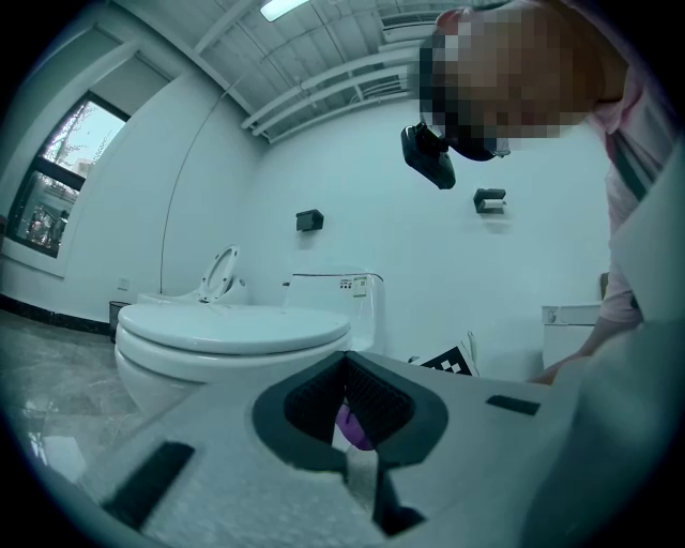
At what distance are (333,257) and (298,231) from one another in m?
0.39

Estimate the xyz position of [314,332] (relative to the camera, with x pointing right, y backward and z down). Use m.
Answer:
(-0.041, -0.222, 0.086)

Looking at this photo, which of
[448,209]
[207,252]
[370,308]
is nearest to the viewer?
[370,308]

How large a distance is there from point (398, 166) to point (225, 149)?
1.89 meters

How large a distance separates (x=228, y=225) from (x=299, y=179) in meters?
0.89

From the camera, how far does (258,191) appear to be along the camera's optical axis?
5.230ft

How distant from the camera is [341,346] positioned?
27.6 centimetres

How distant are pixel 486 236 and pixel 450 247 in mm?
220

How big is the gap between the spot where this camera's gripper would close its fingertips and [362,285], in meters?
0.43

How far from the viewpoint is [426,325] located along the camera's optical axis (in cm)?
70.2

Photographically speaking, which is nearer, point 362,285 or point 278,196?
point 362,285

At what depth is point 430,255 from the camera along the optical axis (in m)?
0.77

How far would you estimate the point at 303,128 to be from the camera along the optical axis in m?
1.65

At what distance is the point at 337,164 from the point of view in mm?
1199

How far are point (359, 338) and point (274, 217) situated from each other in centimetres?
128.5

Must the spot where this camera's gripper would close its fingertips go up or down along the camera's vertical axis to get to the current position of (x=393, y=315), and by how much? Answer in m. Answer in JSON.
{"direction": "down", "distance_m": 0.162}

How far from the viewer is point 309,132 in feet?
5.09

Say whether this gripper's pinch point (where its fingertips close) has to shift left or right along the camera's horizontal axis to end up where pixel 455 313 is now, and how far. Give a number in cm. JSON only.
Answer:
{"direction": "right", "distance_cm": 52.4}

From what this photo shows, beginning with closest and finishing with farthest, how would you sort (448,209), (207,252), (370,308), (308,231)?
(370,308) < (448,209) < (308,231) < (207,252)

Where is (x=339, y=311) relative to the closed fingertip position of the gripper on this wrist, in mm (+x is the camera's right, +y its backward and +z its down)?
(-18, -432, 82)

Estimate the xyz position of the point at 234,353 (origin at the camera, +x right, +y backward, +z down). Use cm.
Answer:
(-10.9, -13.5, 8.2)

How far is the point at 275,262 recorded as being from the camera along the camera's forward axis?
1.19m

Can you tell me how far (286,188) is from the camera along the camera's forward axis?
4.520 ft

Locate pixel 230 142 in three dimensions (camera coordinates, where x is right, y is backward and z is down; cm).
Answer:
(-132.9, -137.1, -154.0)

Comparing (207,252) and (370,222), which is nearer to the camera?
(370,222)

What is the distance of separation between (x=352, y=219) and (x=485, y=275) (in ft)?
2.67

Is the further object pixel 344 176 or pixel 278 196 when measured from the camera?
pixel 278 196
